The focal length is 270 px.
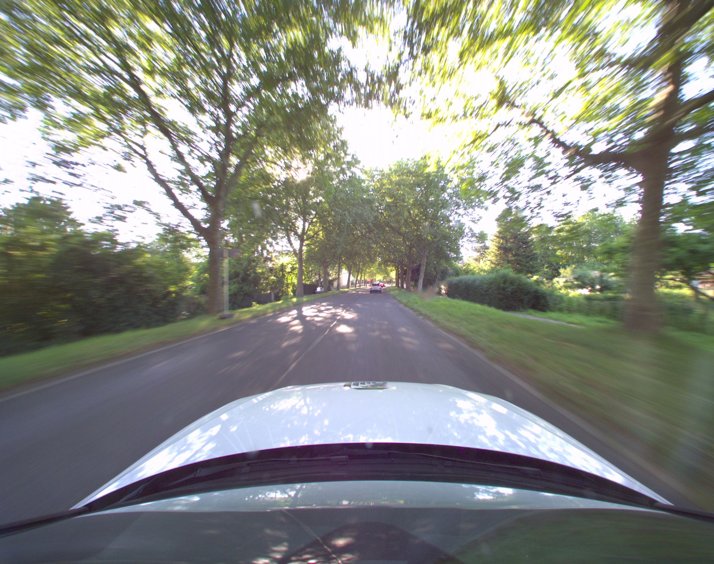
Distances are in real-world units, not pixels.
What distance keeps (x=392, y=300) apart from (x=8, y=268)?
21866 mm

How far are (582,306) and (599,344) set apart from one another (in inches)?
624

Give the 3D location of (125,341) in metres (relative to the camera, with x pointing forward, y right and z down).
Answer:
(6.07, -5.37, 1.37)

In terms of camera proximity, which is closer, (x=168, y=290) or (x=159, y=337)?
(x=159, y=337)

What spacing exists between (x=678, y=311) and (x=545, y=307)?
783 centimetres

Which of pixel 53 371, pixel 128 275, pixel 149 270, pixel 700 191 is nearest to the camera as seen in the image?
pixel 53 371

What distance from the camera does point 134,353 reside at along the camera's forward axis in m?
5.86

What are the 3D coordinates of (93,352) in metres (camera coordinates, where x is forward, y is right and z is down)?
(5.56, -5.59, 1.48)

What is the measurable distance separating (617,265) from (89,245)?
93.1 ft

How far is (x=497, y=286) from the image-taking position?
72.1ft

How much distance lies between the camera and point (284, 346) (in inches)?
258

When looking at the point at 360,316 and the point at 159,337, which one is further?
the point at 360,316

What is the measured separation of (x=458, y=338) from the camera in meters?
7.16

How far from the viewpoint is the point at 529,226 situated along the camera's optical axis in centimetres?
1333

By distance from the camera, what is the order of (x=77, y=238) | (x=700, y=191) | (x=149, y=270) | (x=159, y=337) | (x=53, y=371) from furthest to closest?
1. (x=149, y=270)
2. (x=77, y=238)
3. (x=700, y=191)
4. (x=159, y=337)
5. (x=53, y=371)

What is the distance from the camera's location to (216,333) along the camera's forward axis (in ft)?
27.1

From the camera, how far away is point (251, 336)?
310 inches

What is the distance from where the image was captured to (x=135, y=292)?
13997 millimetres

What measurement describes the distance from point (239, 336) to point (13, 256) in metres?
10.8

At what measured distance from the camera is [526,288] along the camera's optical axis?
2084 cm

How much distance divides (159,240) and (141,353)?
11.6 meters

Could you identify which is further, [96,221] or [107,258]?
[107,258]

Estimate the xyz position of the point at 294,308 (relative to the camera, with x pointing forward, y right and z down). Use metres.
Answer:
(16.81, -4.27, 1.74)
